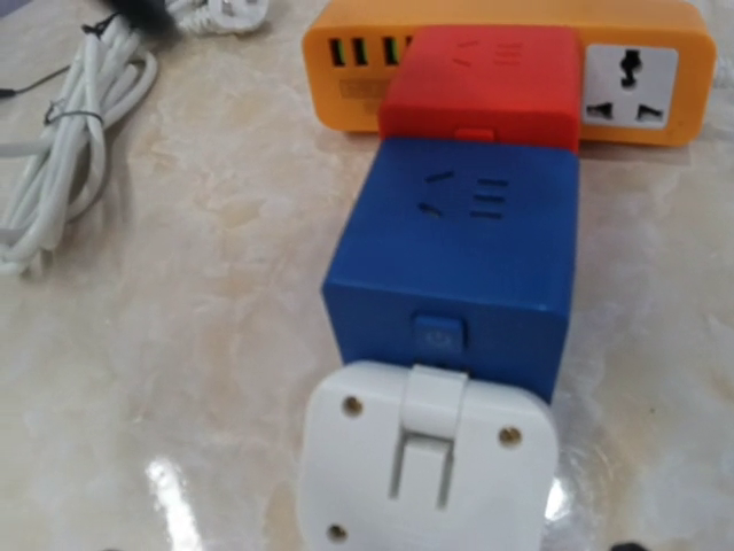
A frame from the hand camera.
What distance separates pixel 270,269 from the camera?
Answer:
0.229 metres
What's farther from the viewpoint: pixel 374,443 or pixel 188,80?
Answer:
Pixel 188,80
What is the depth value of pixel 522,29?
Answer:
0.191 metres
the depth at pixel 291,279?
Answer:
0.224 metres
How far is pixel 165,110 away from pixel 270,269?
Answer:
0.138 metres
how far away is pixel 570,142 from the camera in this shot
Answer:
0.158 metres
